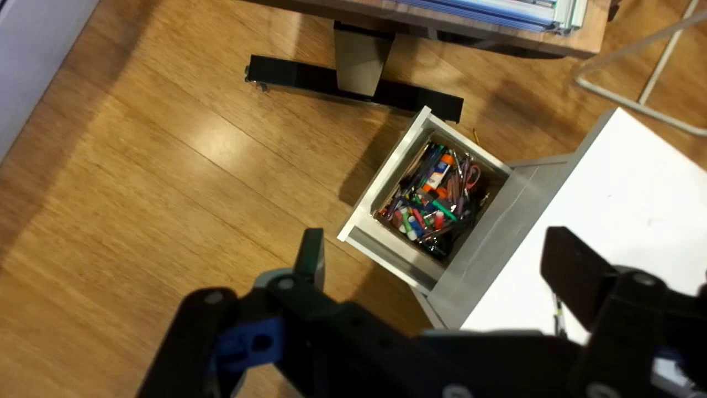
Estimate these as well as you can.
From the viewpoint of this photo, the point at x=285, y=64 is 1.21 meters away.
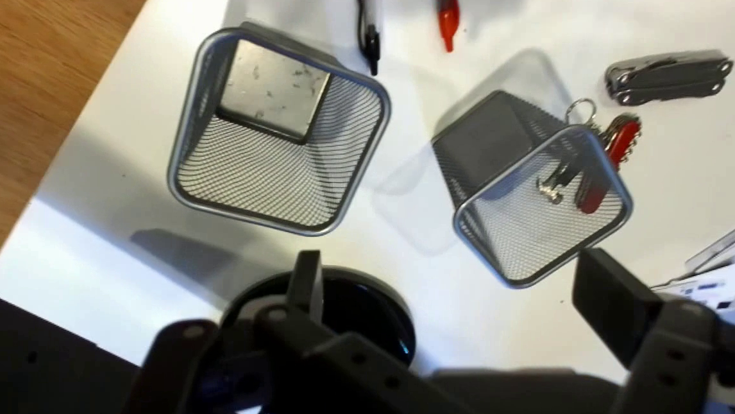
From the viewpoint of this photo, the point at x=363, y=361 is 0.09 meters away.
